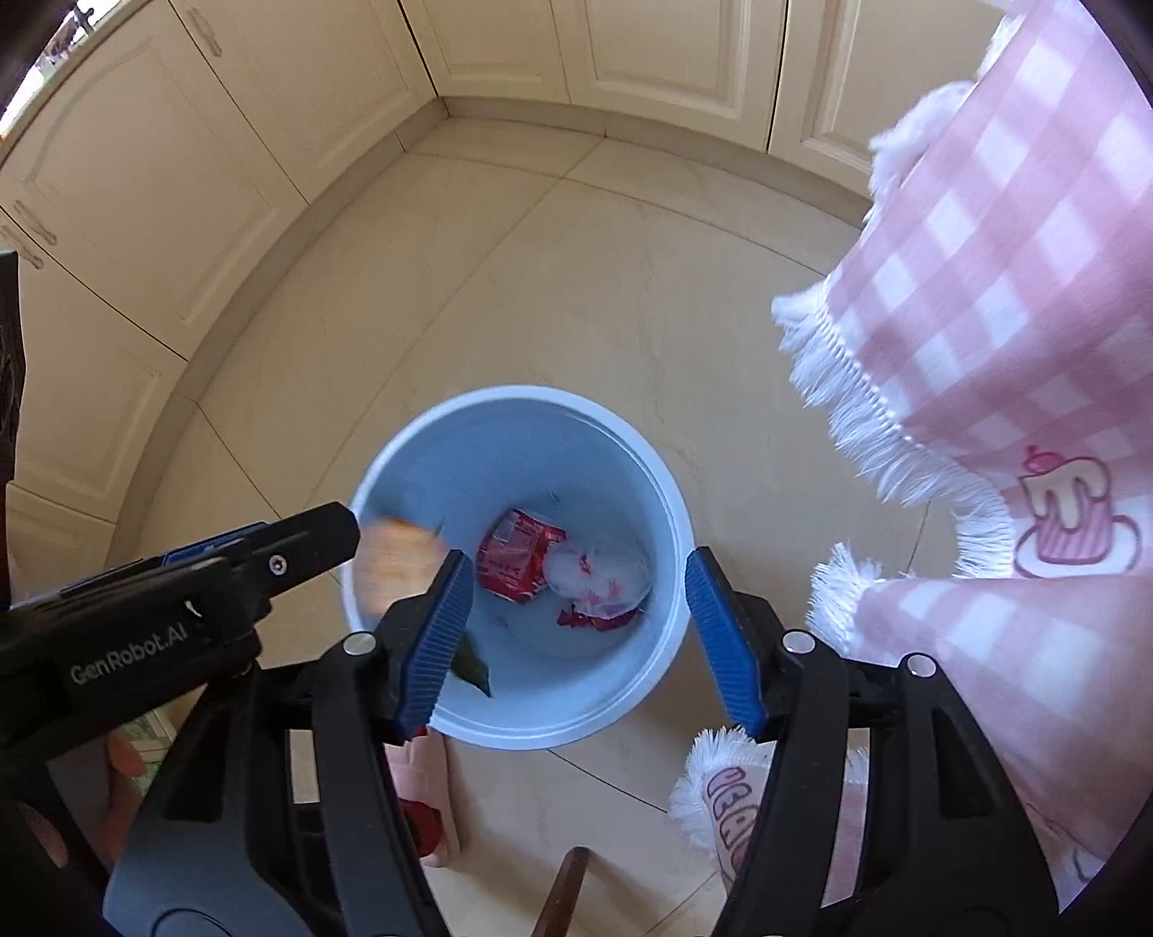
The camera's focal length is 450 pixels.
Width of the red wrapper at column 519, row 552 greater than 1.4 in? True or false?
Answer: true
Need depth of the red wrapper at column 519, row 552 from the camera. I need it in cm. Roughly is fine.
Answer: Roughly 48 cm.
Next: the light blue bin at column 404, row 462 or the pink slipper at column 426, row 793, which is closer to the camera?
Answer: The light blue bin is closest.
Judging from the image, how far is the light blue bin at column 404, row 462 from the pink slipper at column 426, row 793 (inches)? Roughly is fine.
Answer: Somewhere around 17 in.
